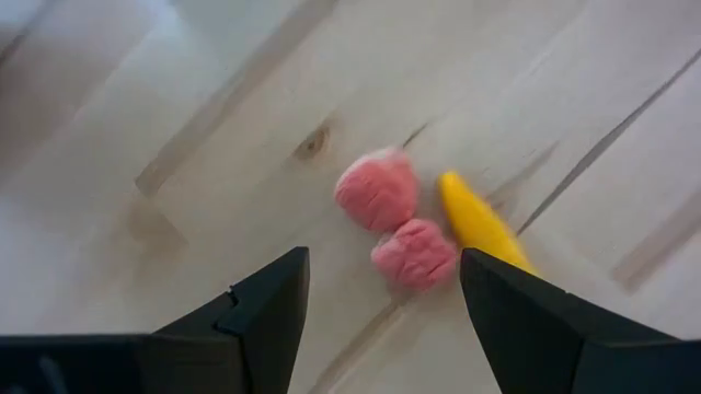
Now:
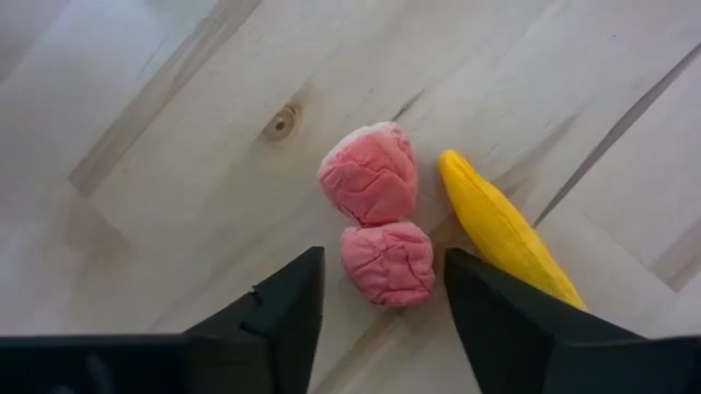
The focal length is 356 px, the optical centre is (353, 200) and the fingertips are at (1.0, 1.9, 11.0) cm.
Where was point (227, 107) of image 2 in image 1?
[267, 130]
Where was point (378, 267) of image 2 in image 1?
[390, 261]
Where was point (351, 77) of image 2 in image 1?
[370, 108]
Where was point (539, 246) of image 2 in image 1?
[515, 253]
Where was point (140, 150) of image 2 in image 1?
[195, 161]
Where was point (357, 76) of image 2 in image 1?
[375, 107]
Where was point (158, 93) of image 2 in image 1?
[211, 115]
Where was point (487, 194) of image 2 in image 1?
[477, 209]
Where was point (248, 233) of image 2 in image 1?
[279, 233]
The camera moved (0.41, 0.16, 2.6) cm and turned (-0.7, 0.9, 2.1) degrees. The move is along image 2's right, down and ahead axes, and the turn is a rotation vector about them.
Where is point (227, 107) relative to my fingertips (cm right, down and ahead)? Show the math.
Match in image 1: (267, 130)
Lens distortion: small
With the camera's turn undone = (267, 130) rotated by (0.7, -0.9, -2.1) degrees = (258, 129)
Disparity in x = 258 - 227 = 31 px
Pixels from centre = 258 - 353 = -95 px
Depth = (focal length * move right - pixels from centre * move ahead) / disparity = (356 * 0.41 - (-95) * 2.6) / 31 = (145.96 - (-247)) / 31 = 392.96 / 31 = 12.7 cm
Right of the camera = (x - centre x) * depth / focal length = (227 - 353) * 12.7 / 356 = -4.5 cm
Down from the camera = (y - centre y) * depth / focal length = (107 - 200) * 12.7 / 356 = -3.3 cm
From the fingertips = (right, down, depth) - fingertips = (-4.5, -3.3, 12.7) - (1.0, 1.9, 11.0) = (-5.5, -5.2, 1.7) cm
Between the fingers? no
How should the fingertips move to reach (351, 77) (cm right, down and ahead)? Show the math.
Match in image 1: (370, 108)
Lens distortion: small
With the camera's turn undone = (370, 108) rotated by (0.7, -0.9, -2.1) degrees = (361, 103)
Disparity in y = 103 - 77 = 26 px
Pixels from centre = 103 - 200 = -97 px
Depth = (focal length * move down - pixels from centre * move ahead) / disparity = (356 * 0.16 - (-97) * 2.6) / 26 = (56.96 - (-252.2)) / 26 = 309.16 / 26 = 11.9 cm
Right of the camera = (x - centre x) * depth / focal length = (351 - 353) * 11.9 / 356 = -0.1 cm
Down from the camera = (y - centre y) * depth / focal length = (77 - 200) * 11.9 / 356 = -4.1 cm
From the fingertips = (right, down, depth) - fingertips = (-0.1, -4.1, 11.9) - (1.0, 1.9, 11.0) = (-1.1, -6.0, 0.9) cm
Between the fingers? no
